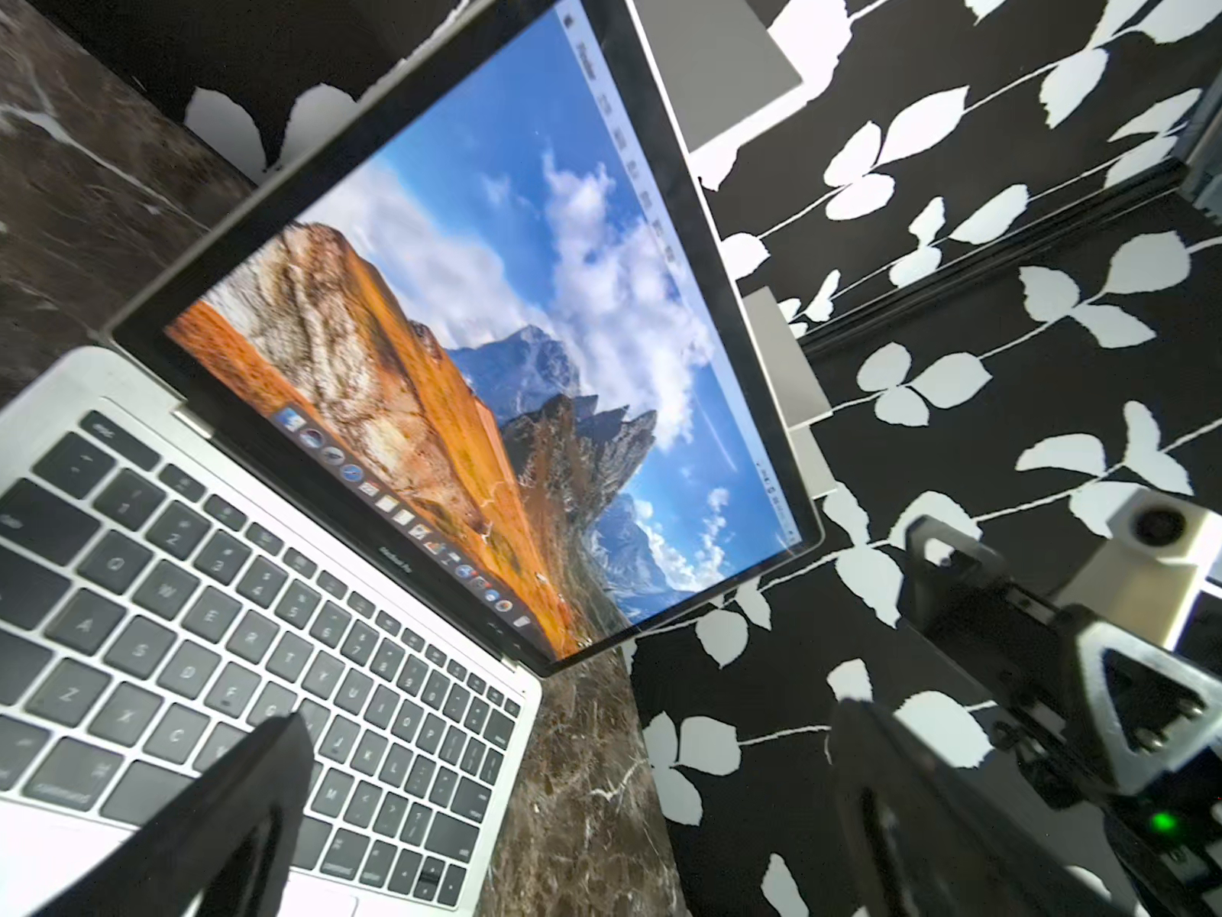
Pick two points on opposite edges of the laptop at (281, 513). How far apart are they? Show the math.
Physical size ≈ 30.6 cm
Endpoints: (115, 321), (513, 783)
Size in the image = √((513 − 115)² + (783 − 321)²) = 610 px
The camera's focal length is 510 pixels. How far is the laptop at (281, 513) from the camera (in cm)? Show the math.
Distance = focal length × physical size / size in the image = 510 × 30.6 / 610 = 25.6 cm
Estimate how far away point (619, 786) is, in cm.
60.5
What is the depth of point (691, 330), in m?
0.21
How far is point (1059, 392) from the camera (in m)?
0.70
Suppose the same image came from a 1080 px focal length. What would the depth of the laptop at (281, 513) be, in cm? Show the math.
Distance = focal length × physical size / size in the image = 1080 × 30.6 / 610 = 54.2 cm
